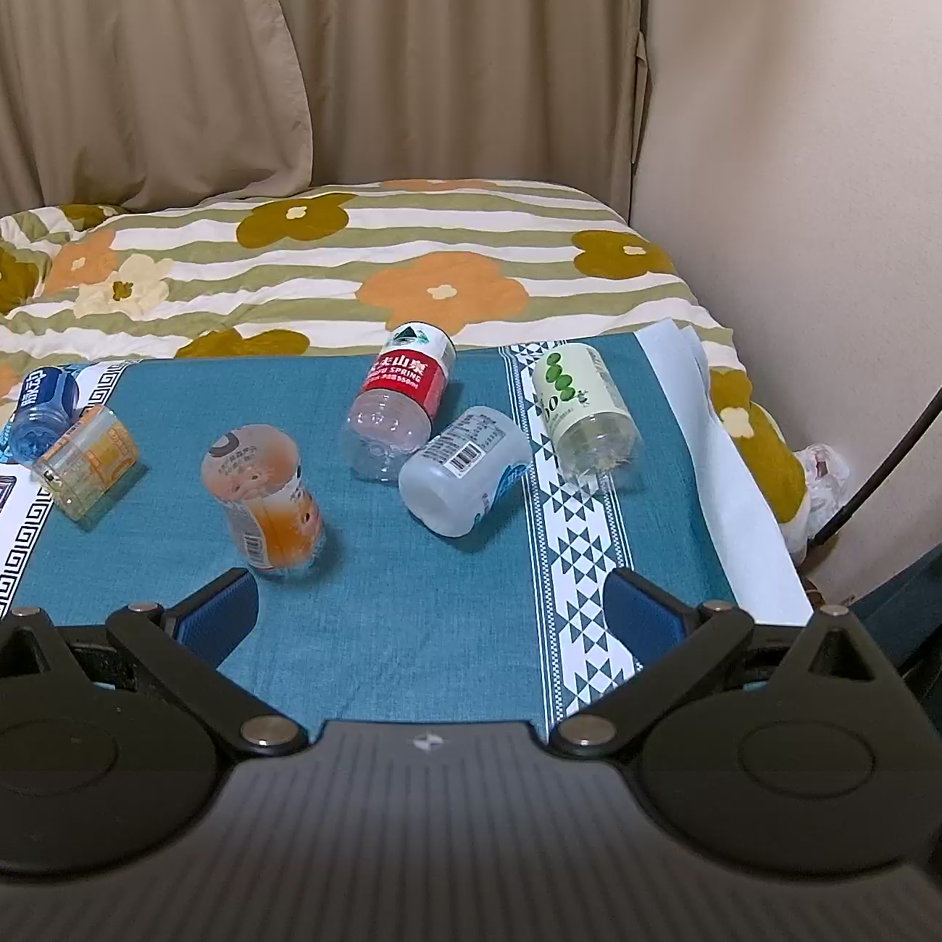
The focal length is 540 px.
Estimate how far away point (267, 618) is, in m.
0.32
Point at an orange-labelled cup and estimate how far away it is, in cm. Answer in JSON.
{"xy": [267, 501], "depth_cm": 28.7}
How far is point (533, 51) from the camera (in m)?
1.14
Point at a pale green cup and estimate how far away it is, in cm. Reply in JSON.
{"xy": [585, 414], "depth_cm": 35.6}
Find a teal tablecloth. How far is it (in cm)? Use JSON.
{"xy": [433, 580], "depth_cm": 33.9}
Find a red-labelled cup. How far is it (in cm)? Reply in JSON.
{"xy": [401, 406], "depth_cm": 37.0}
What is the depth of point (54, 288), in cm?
105.2
